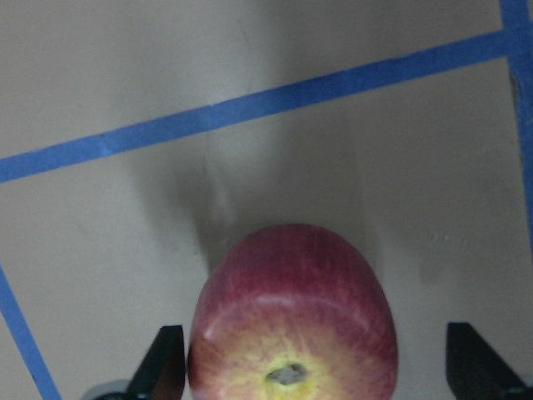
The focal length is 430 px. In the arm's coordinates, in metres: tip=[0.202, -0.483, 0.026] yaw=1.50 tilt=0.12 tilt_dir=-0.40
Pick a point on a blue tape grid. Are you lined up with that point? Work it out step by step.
Blue tape grid: at (521, 36)
Going straight down, the gripper lands at: (311, 333)
Error right in the picture: about 0.081 m
Error up in the picture: about 0.106 m
Picture right, in the arm's axes = (cos(yaw), sin(yaw)) = (cos(1.50), sin(1.50)) = (0.071, 0.997)
Picture up, in the arm's axes = (-sin(yaw), cos(yaw)) = (-0.997, 0.071)
Move = error right * picture right + error up * picture up = 0.081 * (0.071, 0.997) + 0.106 * (-0.997, 0.071) = (-0.100, 0.088) m
Target = tip + move = (0.202, -0.483) + (-0.100, 0.088) = (0.102, -0.395) m
Length of the move = sqrt((-0.100)^2 + 0.088^2) = 0.133 m
Lined up (within 0.02 m)? 0.133 >= 0.02, so no
